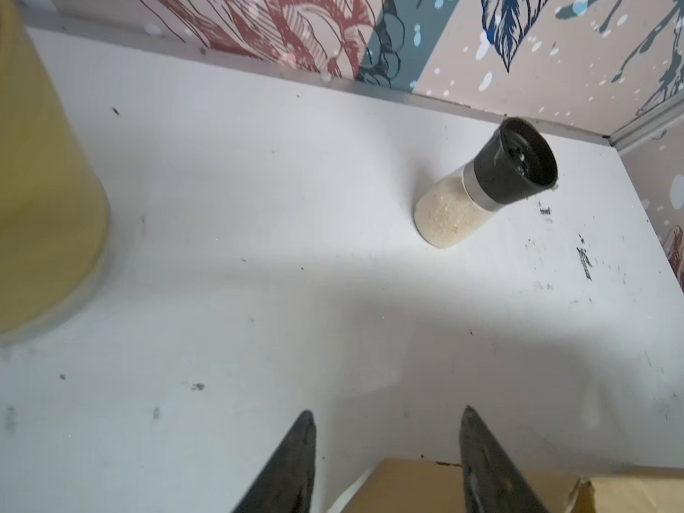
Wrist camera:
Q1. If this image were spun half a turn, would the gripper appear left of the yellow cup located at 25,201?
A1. Yes.

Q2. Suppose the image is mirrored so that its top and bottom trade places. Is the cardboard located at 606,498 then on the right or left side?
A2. Right.

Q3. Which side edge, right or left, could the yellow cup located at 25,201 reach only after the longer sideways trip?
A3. Right.

